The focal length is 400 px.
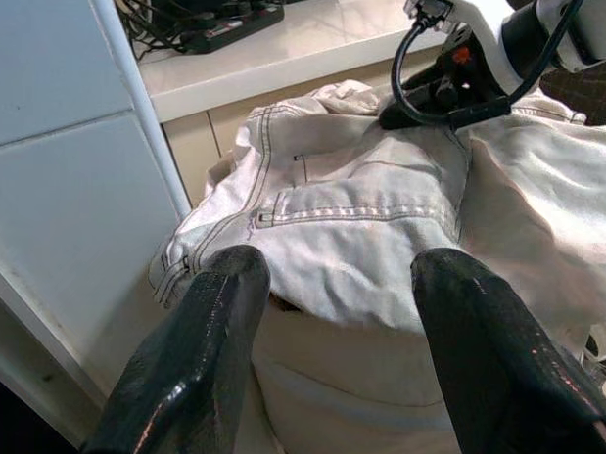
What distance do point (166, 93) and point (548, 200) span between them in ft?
1.39

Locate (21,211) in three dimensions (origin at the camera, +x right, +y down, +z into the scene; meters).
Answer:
(-0.188, -0.010, 0.264)

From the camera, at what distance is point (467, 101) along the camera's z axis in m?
0.28

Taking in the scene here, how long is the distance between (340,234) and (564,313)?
0.13 metres

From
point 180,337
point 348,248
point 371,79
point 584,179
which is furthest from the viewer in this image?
point 371,79

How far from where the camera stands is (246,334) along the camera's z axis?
0.260 feet

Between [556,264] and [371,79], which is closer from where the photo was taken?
[556,264]

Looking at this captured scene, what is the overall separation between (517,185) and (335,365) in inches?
6.79

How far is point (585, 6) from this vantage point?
0.722ft

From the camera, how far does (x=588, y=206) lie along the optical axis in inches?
10.05

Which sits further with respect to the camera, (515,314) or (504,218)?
(504,218)

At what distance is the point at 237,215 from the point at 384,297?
109 millimetres

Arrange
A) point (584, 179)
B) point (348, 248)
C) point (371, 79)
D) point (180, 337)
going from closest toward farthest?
point (180, 337) < point (348, 248) < point (584, 179) < point (371, 79)

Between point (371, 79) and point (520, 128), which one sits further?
point (371, 79)

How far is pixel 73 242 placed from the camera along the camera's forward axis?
0.29 meters

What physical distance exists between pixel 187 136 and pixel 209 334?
1.669 ft

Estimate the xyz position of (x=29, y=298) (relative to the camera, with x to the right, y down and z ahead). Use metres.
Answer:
(-0.198, 0.052, 0.285)

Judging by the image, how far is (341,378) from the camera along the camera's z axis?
0.28 meters

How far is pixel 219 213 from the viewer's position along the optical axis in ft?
0.88

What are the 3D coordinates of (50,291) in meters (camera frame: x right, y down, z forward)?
(-0.192, 0.049, 0.300)

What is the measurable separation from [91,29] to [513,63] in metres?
0.26

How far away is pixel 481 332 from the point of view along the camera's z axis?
0.217 feet

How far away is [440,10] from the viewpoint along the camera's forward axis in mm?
258
